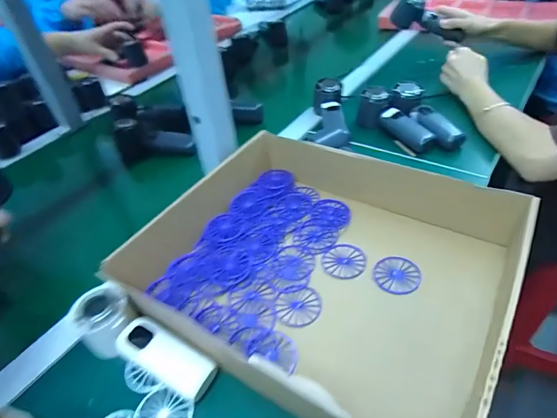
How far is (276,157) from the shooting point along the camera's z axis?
1.909 feet

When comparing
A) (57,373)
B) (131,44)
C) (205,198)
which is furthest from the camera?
(131,44)

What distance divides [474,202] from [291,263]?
0.30 m

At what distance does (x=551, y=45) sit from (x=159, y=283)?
90.1 centimetres

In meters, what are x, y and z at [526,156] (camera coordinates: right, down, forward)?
(0.349, -0.074, 0.535)

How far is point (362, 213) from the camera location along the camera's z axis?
613 mm

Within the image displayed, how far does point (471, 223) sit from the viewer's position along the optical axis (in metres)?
0.55

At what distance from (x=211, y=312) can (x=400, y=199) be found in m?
0.35

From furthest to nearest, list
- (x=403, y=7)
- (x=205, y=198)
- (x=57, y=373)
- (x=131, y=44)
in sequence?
(x=131, y=44) → (x=403, y=7) → (x=205, y=198) → (x=57, y=373)

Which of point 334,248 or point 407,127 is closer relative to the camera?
point 334,248

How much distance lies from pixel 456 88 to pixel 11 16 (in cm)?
79.0

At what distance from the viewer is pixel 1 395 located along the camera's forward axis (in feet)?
1.21

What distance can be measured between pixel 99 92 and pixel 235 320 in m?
0.68

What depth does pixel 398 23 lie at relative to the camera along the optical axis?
0.78m

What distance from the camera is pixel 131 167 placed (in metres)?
0.70

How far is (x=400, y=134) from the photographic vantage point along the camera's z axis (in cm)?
61.5

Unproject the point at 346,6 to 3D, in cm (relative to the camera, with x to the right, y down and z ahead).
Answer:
(21.8, -65.1, 121.5)

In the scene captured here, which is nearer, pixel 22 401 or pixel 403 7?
pixel 22 401

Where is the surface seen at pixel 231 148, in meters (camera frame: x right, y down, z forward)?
(-0.066, -0.084, 0.525)

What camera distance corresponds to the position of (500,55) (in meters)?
0.90

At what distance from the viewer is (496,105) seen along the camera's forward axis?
23.35 inches

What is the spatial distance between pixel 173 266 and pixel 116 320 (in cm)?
10.6

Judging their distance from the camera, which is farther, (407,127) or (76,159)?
(76,159)
